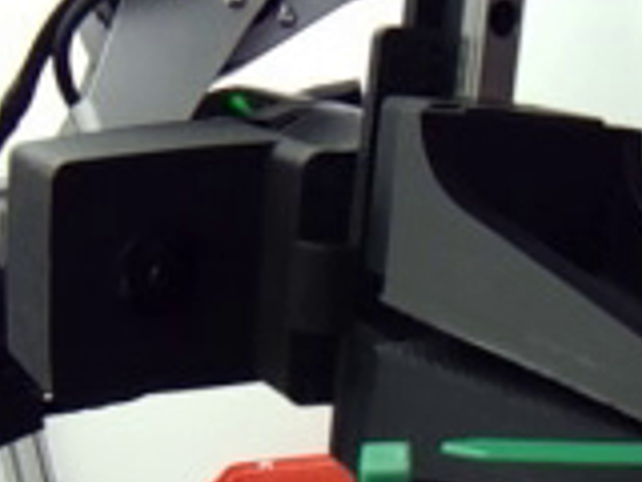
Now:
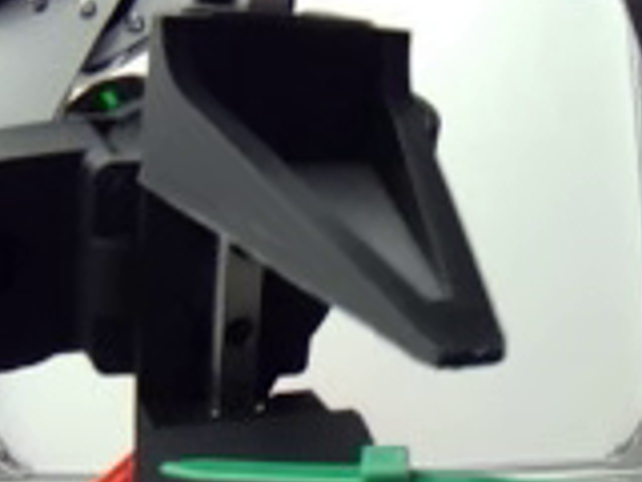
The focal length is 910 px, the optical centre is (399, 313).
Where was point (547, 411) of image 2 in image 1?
hidden
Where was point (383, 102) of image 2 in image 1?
moved
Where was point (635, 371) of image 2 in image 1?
out of view
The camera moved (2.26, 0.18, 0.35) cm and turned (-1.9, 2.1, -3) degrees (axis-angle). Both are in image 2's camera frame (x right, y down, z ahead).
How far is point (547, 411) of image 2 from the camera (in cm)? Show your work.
Match in image 1: hidden, so can't triangulate
Depth: about 82.7 cm
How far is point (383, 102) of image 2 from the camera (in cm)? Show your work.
Match in image 1: it moved, so can't triangulate
Depth: about 16.4 cm
